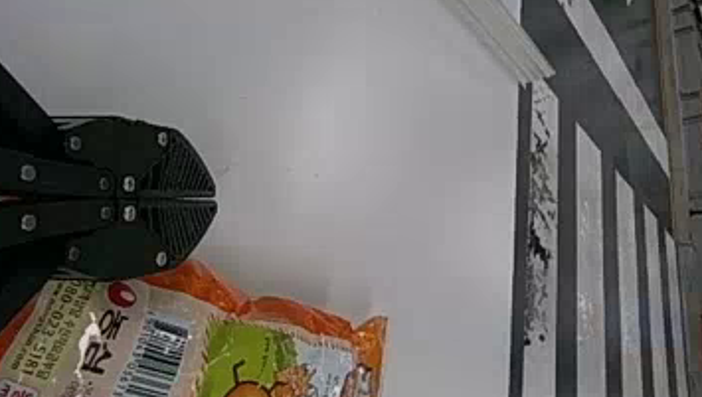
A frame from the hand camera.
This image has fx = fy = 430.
Could you estimate how far the surface at [422, 297] is from the camera? Measure in meters.
roughly 0.388 meters
Distance of the surface at [681, 70] from the lens? Measure in meters.
roughly 5.870 meters
For this image, is the surface at [507, 307] less than 0.4 meters away from the camera? Reply YES or NO.
NO
Tell me the distance from the camera to the surface at [329, 174]. Measure in meters.
roughly 0.328 meters
Which is farther out, the surface at [265, 170] or the surface at [669, 99]?
the surface at [669, 99]
